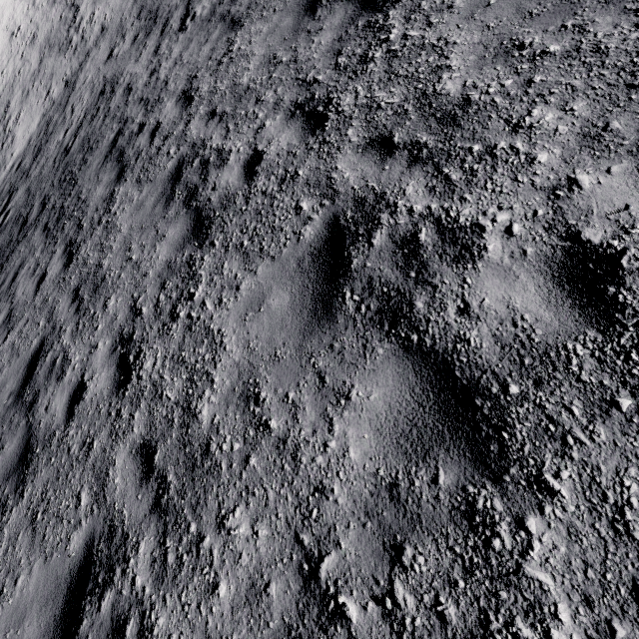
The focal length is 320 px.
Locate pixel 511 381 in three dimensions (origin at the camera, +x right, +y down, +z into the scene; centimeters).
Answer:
(121, 39, 202)

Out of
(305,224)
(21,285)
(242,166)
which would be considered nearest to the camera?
(305,224)

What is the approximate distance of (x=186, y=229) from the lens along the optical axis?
4.77 metres

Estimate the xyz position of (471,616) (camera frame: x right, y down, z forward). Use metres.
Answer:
(0.81, 1.58, 1.70)

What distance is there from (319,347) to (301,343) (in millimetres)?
211

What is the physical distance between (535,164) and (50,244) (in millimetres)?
9604

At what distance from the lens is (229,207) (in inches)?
174

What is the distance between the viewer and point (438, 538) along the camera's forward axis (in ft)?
6.22

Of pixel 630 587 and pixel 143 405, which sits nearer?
pixel 630 587

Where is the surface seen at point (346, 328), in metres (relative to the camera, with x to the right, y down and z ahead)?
(0.24, 0.08, 2.75)

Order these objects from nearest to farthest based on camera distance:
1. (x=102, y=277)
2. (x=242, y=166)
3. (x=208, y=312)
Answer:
(x=208, y=312), (x=242, y=166), (x=102, y=277)

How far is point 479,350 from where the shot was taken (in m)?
2.18

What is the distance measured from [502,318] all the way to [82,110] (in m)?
14.9

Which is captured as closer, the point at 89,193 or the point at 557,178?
the point at 557,178

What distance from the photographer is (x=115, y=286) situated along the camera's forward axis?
5.19 m

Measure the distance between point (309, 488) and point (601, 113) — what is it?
3.57 metres

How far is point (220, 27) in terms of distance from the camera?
7449mm

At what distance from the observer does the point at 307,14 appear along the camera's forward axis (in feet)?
18.1

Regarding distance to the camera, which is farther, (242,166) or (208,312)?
(242,166)

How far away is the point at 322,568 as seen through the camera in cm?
213

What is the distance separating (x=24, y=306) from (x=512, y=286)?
9.01 meters

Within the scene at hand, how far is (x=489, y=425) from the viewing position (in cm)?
199

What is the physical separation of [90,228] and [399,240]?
22.5 feet
